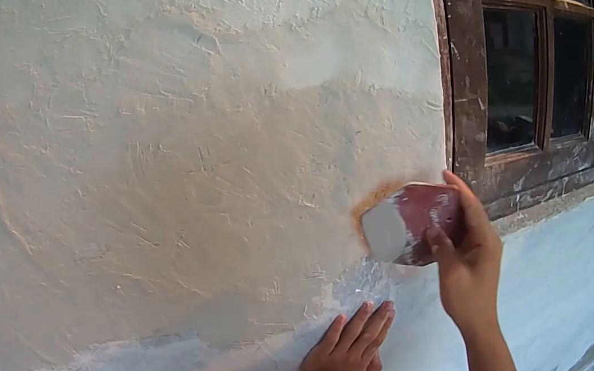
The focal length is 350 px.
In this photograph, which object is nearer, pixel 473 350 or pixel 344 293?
pixel 473 350

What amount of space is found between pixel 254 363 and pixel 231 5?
415mm

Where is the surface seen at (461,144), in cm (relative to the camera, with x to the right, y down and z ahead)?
(19.4, -5.4, 37.8)

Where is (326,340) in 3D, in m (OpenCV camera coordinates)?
(0.039, 0.197, 0.407)

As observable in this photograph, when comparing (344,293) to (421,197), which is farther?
(344,293)

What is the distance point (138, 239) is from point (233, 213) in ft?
0.312

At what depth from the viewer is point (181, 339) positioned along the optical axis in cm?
36.8

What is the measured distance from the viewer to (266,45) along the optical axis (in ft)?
0.846

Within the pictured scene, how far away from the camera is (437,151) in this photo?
13.19 inches

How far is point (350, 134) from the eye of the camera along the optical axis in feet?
1.009

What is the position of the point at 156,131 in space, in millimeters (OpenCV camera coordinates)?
(-113, -47, 264)

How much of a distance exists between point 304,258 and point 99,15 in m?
0.301

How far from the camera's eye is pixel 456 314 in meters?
0.272

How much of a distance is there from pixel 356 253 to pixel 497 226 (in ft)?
0.765

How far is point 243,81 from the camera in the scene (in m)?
0.266

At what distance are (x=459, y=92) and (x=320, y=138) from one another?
0.181 meters

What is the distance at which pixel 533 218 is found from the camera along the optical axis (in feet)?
1.424

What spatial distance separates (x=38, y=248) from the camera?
0.274 metres

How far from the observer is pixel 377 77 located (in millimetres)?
291

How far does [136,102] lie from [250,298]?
23.6 centimetres
